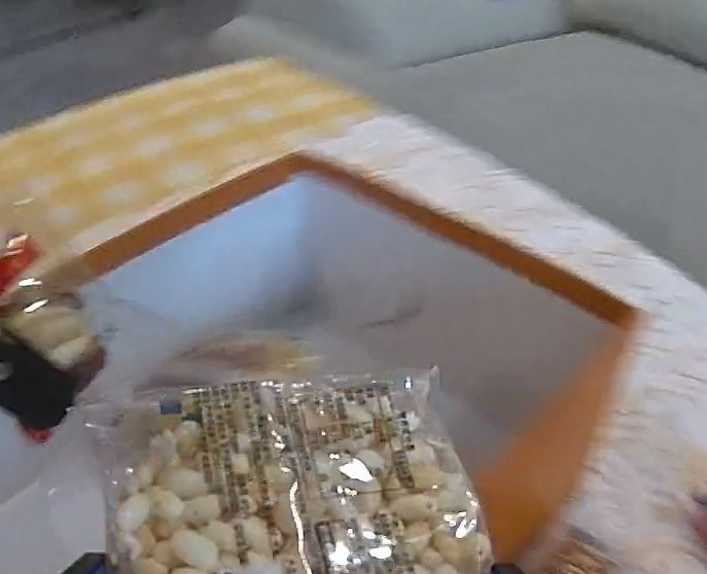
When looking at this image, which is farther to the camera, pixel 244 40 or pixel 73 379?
pixel 244 40

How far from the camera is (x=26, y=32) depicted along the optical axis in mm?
2369

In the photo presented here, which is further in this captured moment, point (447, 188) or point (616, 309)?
point (447, 188)

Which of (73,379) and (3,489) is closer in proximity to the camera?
(73,379)

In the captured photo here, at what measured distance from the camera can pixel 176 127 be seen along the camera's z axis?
0.725 m

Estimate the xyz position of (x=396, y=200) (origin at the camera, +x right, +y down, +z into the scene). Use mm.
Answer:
(23, -46, 402)

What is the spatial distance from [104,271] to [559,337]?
0.721 ft

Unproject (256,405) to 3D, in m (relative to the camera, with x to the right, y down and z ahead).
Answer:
(-0.019, 0.024, 0.153)

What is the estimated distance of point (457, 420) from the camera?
41.6cm

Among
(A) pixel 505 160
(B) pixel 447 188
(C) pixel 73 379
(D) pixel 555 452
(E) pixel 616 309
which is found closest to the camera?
(C) pixel 73 379

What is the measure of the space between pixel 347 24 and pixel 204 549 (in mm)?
896

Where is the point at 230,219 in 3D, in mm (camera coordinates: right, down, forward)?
(-66, -37, 415)

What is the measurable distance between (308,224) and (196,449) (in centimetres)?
31.7

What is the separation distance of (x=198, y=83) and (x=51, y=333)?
2.167ft

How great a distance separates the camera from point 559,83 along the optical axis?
0.846 metres

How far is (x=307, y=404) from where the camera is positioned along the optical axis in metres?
0.155

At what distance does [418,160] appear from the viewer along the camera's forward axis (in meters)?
0.671

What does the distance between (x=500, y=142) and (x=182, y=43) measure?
1.660 meters

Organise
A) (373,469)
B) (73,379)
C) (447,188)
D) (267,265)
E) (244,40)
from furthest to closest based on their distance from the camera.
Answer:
(244,40) > (447,188) > (267,265) > (73,379) > (373,469)

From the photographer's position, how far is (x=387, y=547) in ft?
0.439

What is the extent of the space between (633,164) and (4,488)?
0.607 m

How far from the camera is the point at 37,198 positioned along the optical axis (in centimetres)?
61.8

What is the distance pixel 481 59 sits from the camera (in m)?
0.910
